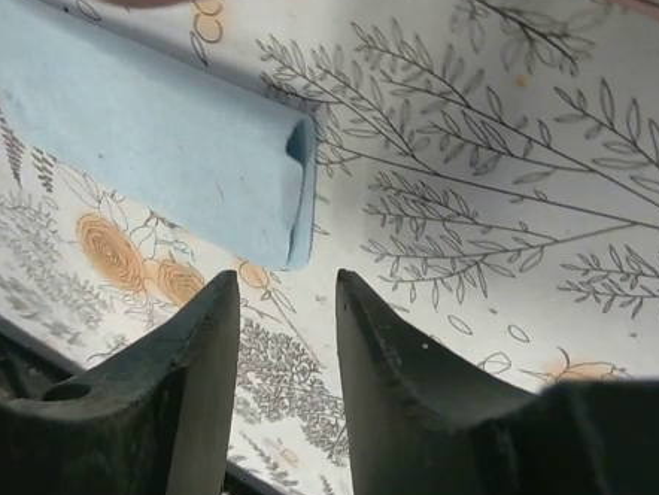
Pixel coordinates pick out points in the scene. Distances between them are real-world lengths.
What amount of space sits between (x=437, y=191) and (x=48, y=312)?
0.26 metres

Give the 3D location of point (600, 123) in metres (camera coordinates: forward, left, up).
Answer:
(0.114, -0.052, 0.024)

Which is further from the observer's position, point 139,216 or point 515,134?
point 139,216

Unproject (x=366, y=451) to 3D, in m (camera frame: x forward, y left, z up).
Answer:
(0.098, -0.006, -0.033)

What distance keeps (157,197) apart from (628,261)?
145mm

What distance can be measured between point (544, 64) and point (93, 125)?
0.15 m

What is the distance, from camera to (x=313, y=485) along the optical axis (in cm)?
26.4

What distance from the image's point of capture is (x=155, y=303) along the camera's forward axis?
9.68 inches

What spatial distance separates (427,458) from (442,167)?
9.2cm

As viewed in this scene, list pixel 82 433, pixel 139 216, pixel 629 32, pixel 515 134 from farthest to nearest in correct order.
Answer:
pixel 139 216
pixel 515 134
pixel 629 32
pixel 82 433

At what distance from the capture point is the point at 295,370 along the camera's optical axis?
21.8 cm

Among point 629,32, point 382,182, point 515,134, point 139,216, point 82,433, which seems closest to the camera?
point 82,433

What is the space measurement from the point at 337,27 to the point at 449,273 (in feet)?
0.22

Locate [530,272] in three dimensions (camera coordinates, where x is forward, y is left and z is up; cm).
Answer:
(14.2, -4.7, -0.6)

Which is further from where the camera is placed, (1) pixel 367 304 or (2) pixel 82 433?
(1) pixel 367 304

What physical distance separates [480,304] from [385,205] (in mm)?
36

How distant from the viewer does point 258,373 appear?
234 millimetres

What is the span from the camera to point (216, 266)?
0.21m

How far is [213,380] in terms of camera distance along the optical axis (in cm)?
10.5

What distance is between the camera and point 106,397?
2.80 inches

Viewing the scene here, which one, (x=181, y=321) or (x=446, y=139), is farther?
(x=446, y=139)

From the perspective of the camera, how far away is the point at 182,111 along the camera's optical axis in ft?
0.55

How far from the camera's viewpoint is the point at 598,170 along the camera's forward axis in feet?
0.39
